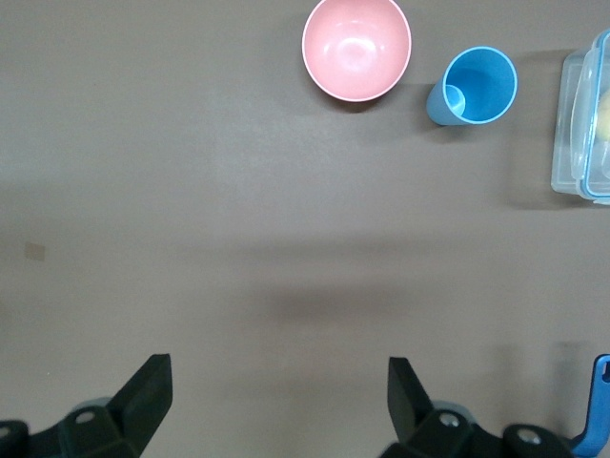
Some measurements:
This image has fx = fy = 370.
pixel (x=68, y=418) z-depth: 10.4 centimeters
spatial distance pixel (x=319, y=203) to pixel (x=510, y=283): 30.6 centimeters
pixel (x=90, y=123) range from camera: 51.9 centimeters
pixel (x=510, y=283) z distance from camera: 54.1 centimeters
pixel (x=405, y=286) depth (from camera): 54.4 centimeters
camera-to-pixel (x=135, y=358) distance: 56.4 centimeters
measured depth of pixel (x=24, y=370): 56.9 centimeters
